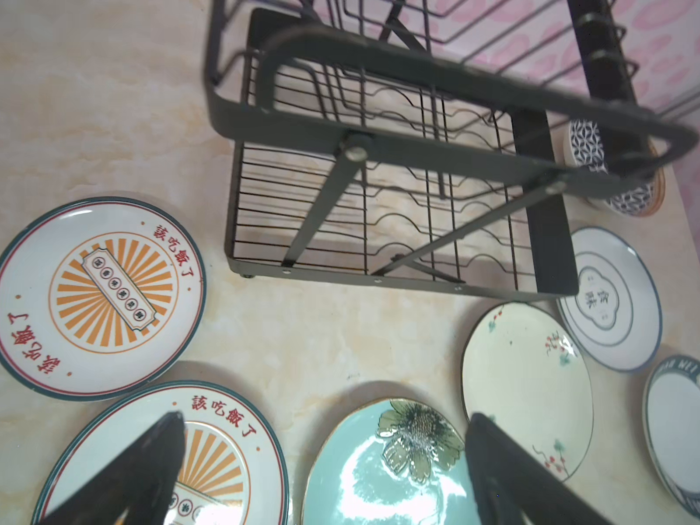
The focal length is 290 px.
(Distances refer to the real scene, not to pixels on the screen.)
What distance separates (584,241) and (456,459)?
0.370 metres

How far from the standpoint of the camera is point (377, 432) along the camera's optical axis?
1.058ft

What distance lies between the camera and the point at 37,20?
300 mm

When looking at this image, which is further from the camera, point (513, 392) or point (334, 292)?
point (513, 392)

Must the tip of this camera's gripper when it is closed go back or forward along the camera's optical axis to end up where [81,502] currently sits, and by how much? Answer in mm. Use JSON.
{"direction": "back", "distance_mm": 39}

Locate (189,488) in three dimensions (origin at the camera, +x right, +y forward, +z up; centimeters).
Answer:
(-14.9, 25.9, -19.6)

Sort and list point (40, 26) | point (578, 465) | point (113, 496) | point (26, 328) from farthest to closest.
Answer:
1. point (578, 465)
2. point (40, 26)
3. point (26, 328)
4. point (113, 496)

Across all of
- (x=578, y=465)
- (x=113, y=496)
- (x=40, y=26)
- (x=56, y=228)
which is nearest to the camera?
(x=113, y=496)

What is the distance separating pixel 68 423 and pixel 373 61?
354 millimetres

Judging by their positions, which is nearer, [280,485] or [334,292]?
[280,485]

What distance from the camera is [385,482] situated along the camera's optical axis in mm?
316

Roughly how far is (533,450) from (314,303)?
1.070ft

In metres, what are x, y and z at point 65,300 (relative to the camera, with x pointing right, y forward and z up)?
(-0.269, 0.252, -0.033)

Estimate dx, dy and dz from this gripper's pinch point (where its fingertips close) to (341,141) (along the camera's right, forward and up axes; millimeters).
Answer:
(5, 17, 93)

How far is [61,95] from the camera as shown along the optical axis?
292mm

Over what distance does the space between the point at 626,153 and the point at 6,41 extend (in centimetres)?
54.9

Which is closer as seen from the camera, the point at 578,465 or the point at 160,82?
the point at 160,82

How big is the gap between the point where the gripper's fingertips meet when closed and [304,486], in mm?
259

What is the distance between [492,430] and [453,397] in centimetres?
32.0

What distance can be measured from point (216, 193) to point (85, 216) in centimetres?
12.7

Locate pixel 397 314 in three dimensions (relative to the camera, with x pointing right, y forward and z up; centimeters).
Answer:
(5.6, 37.1, -6.0)

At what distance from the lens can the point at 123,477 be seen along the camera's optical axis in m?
0.063

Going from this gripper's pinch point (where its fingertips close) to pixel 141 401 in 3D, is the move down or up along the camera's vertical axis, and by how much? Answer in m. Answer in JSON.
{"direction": "down", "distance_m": 0.067}

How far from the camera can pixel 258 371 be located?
302mm

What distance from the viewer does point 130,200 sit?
28.0 cm

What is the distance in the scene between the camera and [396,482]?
1.052 feet

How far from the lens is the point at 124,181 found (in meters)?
0.296
